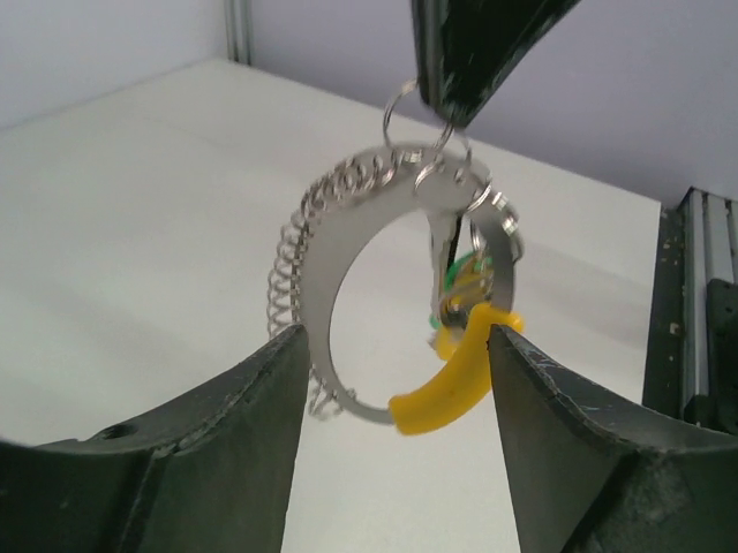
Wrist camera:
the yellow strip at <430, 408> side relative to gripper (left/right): Right.
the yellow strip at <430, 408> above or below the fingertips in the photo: Below.
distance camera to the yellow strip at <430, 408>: 17.9 cm.
